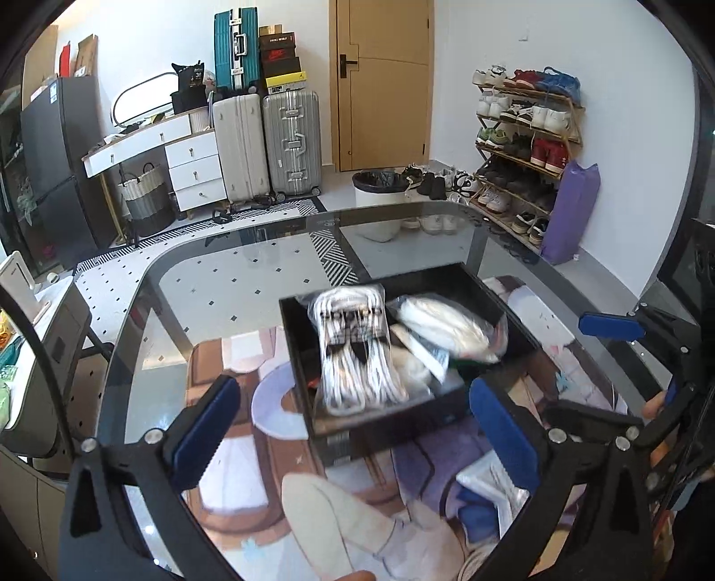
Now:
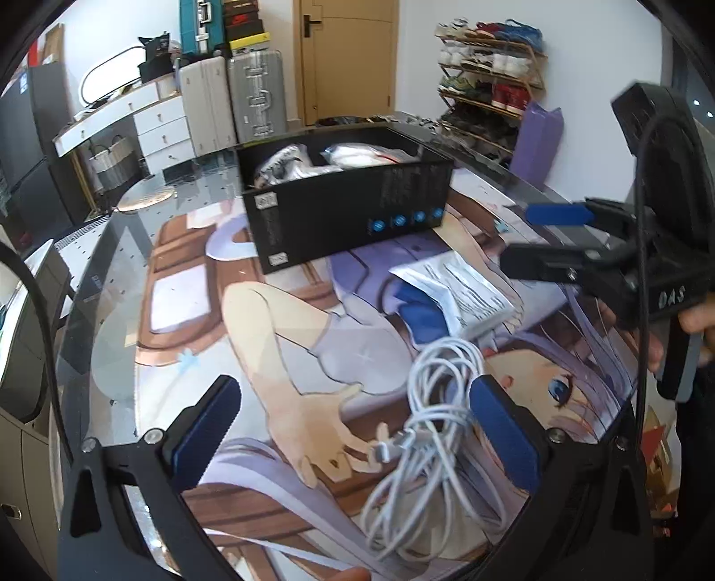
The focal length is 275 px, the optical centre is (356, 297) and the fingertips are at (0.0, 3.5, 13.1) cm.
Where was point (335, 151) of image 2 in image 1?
[405, 306]
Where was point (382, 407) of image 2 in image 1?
out of view
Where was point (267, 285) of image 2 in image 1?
[328, 482]
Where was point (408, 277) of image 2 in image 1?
[473, 487]
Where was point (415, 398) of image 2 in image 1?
out of view
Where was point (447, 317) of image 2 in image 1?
[500, 521]
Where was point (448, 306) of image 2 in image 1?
[504, 514]
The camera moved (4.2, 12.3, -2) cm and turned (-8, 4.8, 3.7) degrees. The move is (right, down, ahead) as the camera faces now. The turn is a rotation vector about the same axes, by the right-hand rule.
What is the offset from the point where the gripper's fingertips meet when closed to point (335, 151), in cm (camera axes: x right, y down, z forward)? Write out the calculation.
Match in image 1: (405, 306)
Lens distortion: too large to triangulate
Estimated depth: about 24.6 cm
Right of the camera: about -2.1 cm
Down from the camera: about -14.5 cm
From the fingertips = (right, down, depth) - fingertips = (-2.1, -14.5, 24.6) - (0.0, 3.5, 13.1) = (-2.1, -18.0, 11.5) cm
If I closed now, would that point be between the fingertips? no
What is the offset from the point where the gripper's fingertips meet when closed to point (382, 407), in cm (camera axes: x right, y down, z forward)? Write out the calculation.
Match in image 1: out of view, so can't triangulate
Estimated depth: about 14.5 cm
Right of the camera: about 1.5 cm
Down from the camera: about 6.2 cm
From the fingertips = (right, down, depth) - fingertips = (1.5, 6.2, 14.5) - (0.0, 3.5, 13.1) = (1.5, 2.7, 1.4) cm
If I closed now, would that point be between the fingertips? no
